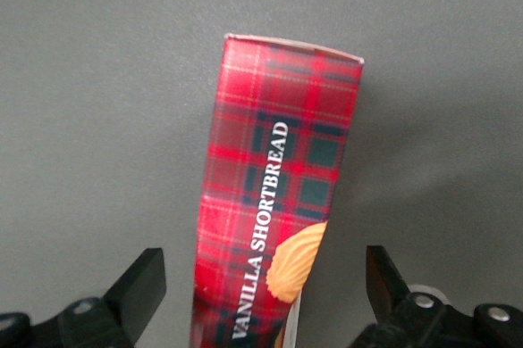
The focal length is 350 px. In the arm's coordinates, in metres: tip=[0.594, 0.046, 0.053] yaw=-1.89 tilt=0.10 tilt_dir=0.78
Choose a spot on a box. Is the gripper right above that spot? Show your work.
Box: pixel (277, 178)
Where the gripper would land: (262, 249)
Gap right in the picture ≈ 0.015 m
Gap up in the picture ≈ 0.048 m
Picture right, in the arm's axes = (cos(yaw), sin(yaw)) = (cos(-1.89), sin(-1.89)) = (-0.314, -0.949)
Picture up, in the arm's axes = (-sin(yaw), cos(yaw)) = (0.949, -0.314)
Move = gap right * picture right + gap up * picture up = 0.015 * (-0.314, -0.949) + 0.048 * (0.949, -0.314) = (0.041, -0.029) m
Goal = tip + move = (0.594, 0.046) + (0.041, -0.029) = (0.635, 0.017) m
Distance to move = sqrt(0.041^2 + (-0.029)^2) = 0.050 m
Lined up (within 0.02 m)? 0.050 >= 0.02, so no
